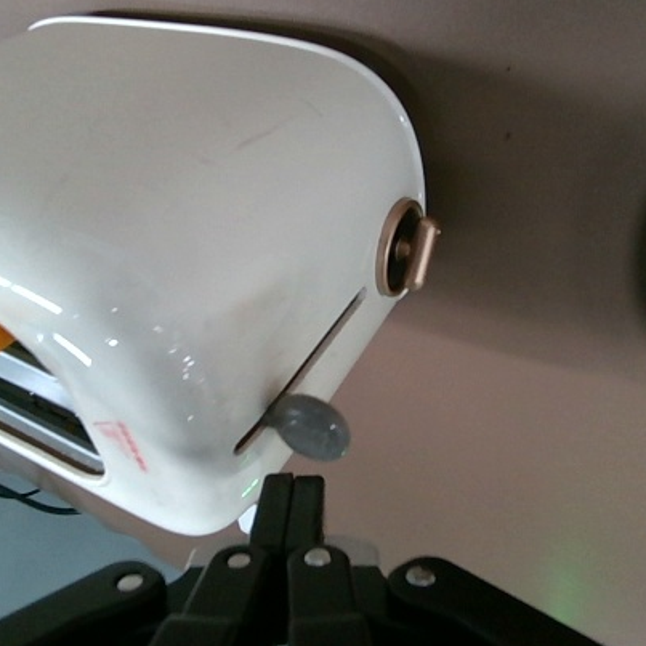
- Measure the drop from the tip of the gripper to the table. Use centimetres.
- 15.7 centimetres
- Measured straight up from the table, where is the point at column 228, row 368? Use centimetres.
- 14.1 centimetres
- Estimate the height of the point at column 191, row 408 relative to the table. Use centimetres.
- 15.4 centimetres
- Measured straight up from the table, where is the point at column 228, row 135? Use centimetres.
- 8.5 centimetres
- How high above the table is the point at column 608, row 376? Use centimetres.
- 0.0 centimetres
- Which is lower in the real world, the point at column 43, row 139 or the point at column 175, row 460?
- the point at column 43, row 139
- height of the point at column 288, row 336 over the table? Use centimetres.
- 11.8 centimetres
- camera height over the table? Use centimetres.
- 22.3 centimetres
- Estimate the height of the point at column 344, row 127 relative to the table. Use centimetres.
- 4.9 centimetres
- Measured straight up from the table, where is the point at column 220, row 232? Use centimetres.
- 11.8 centimetres
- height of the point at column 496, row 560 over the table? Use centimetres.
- 0.0 centimetres
